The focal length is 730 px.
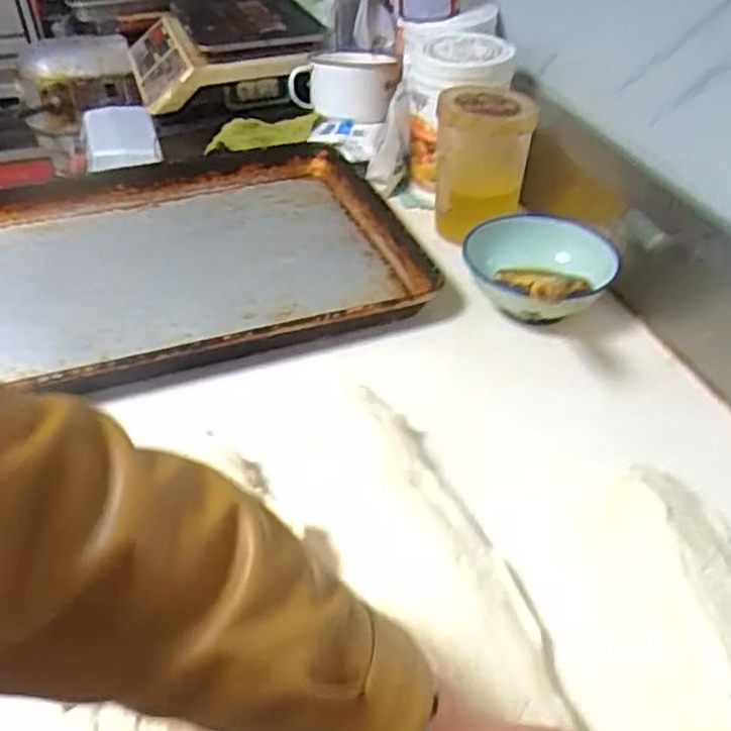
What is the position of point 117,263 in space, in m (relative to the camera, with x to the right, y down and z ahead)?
(-0.302, -0.125, 0.889)

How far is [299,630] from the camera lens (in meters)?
0.284

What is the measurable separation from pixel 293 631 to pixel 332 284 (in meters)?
0.584

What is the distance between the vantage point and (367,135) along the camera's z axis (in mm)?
1089

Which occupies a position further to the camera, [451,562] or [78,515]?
[451,562]

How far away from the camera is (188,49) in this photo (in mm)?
1202

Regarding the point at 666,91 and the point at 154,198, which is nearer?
the point at 666,91

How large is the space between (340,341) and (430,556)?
30.9 cm

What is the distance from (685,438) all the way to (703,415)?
3.9 cm

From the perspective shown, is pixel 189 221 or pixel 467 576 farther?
pixel 189 221

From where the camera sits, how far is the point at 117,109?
4.267ft

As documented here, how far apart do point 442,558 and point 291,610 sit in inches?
9.62

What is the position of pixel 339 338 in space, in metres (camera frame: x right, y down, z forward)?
(-0.027, -0.028, 0.773)

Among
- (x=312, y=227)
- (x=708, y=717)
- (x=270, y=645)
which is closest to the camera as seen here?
(x=270, y=645)

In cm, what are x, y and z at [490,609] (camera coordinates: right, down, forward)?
(8.2, 16.1, 48.2)

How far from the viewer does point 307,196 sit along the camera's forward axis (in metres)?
1.039

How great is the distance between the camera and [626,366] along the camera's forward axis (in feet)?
2.394

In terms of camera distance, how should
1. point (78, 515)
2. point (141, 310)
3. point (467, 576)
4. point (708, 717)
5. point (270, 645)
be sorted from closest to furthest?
1. point (78, 515)
2. point (270, 645)
3. point (708, 717)
4. point (467, 576)
5. point (141, 310)

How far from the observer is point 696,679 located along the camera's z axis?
0.436m

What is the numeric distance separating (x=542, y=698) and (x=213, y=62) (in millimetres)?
1078

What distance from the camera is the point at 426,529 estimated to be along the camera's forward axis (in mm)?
533

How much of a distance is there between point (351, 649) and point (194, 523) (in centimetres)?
8.8

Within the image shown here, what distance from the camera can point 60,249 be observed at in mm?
919
